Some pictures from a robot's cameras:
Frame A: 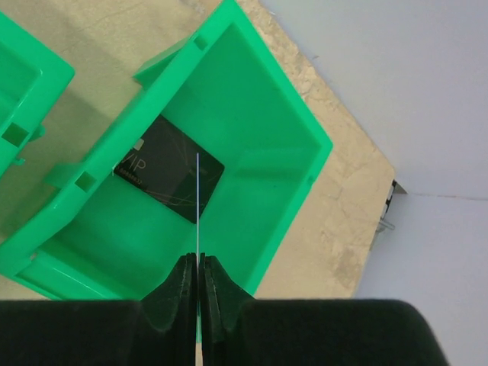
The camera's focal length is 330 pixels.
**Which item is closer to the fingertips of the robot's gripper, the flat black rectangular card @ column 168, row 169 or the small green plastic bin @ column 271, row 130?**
flat black rectangular card

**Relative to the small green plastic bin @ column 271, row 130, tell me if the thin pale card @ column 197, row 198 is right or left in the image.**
left

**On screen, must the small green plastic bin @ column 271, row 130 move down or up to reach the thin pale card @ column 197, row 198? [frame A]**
down

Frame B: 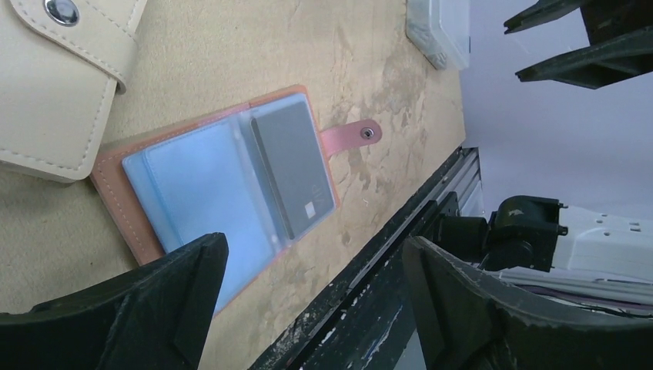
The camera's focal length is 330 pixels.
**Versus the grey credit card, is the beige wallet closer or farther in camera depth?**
closer

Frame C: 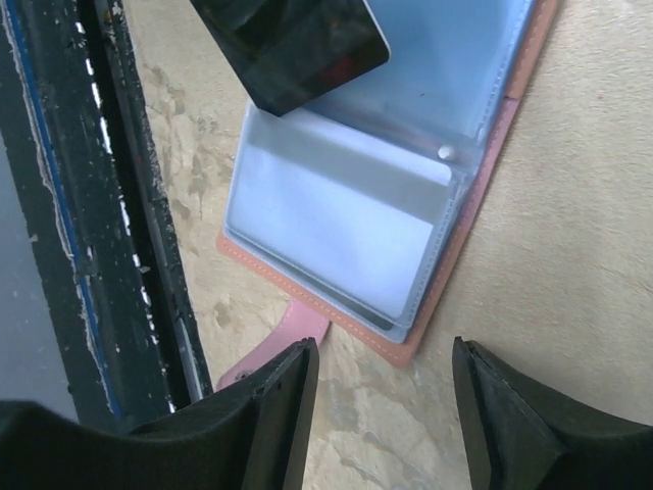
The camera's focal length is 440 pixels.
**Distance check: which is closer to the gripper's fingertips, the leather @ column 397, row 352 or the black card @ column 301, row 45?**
leather

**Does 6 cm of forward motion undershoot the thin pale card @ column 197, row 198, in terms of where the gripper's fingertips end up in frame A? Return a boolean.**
true

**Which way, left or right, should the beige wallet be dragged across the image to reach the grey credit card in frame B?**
right

